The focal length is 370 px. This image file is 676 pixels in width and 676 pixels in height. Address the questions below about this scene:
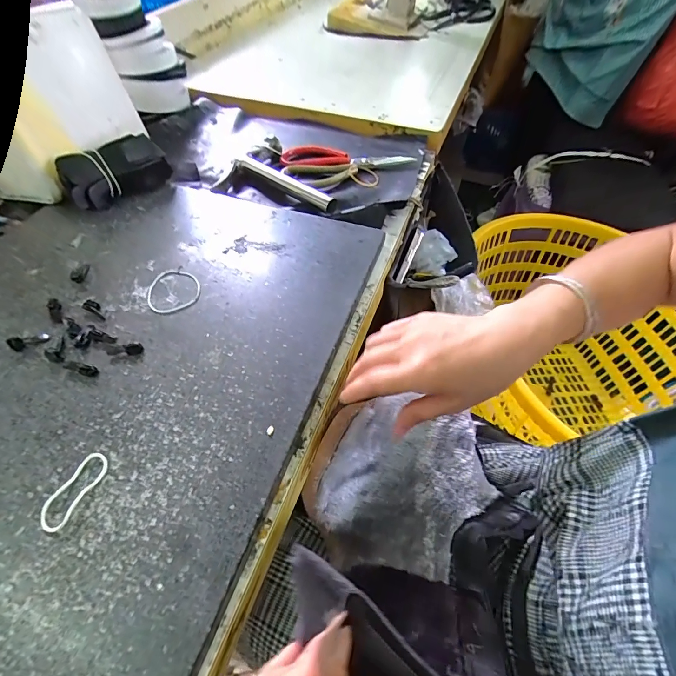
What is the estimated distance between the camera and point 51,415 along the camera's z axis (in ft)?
0.943

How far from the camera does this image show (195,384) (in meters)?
0.302

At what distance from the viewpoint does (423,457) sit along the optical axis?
0.354m

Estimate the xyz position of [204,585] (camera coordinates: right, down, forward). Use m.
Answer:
(-0.079, 0.147, 0.218)

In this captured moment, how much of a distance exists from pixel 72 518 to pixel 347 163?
0.507m

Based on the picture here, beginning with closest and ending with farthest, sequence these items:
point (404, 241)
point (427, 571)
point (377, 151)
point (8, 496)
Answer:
1. point (8, 496)
2. point (427, 571)
3. point (404, 241)
4. point (377, 151)

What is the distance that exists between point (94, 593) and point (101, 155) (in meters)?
0.457

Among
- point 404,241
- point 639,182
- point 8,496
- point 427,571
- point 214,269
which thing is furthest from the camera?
point 639,182

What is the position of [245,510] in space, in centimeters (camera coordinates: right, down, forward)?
(-6.1, 11.5, 24.3)

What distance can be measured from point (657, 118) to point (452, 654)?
1.620 metres

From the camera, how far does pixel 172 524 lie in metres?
0.238

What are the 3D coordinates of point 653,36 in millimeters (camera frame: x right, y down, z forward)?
(867, -826, 994)

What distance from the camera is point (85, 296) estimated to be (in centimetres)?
36.5

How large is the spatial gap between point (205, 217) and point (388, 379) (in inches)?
12.49

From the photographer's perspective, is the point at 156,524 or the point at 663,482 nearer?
the point at 663,482

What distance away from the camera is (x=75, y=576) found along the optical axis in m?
0.222

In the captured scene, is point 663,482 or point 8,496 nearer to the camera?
point 663,482

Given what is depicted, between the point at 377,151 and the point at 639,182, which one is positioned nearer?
the point at 377,151

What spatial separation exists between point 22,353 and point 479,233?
798 millimetres

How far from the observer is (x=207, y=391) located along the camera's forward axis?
298mm

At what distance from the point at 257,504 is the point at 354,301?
0.654ft

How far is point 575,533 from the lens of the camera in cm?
22.5

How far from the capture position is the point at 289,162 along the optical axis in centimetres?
54.7
